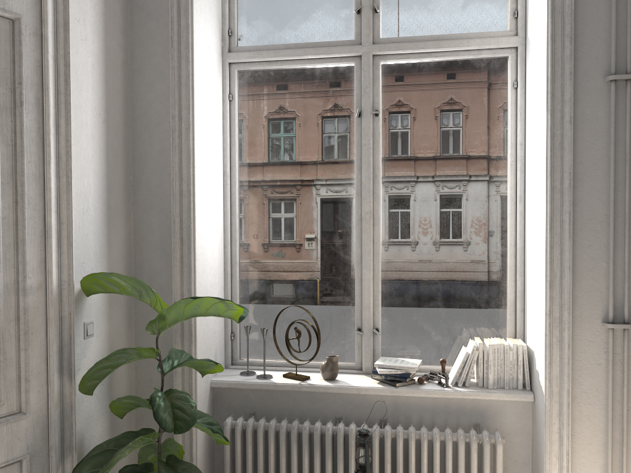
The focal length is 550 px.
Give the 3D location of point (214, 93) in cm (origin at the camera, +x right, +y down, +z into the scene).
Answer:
(-60, -87, 323)

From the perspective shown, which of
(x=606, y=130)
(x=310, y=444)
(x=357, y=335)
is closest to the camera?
(x=606, y=130)

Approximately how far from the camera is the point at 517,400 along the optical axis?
289cm

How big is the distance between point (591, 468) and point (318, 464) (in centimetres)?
136

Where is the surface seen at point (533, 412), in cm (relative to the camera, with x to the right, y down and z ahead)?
(116, 91, 289)

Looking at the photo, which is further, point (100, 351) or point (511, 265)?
point (511, 265)

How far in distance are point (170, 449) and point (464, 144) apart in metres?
2.30

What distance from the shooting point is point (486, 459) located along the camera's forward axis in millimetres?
2805

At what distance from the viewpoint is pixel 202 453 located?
3.03 m

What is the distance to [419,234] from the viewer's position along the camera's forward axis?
324 cm

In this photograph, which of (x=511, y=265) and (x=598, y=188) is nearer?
(x=598, y=188)

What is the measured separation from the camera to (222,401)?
322 cm

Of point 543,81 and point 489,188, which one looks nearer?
point 543,81

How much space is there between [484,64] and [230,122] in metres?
1.55

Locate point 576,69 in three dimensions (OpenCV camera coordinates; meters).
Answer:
(1.24, -0.82, 2.60)

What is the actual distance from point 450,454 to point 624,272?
4.09 ft

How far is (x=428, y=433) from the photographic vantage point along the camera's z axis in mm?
2894

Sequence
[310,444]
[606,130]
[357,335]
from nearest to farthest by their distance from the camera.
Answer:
[606,130], [310,444], [357,335]

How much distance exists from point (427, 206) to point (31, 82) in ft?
6.98

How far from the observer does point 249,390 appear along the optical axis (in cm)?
319

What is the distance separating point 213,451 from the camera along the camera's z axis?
321cm

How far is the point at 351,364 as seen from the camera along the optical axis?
3.31 meters

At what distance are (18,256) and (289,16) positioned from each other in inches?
82.7
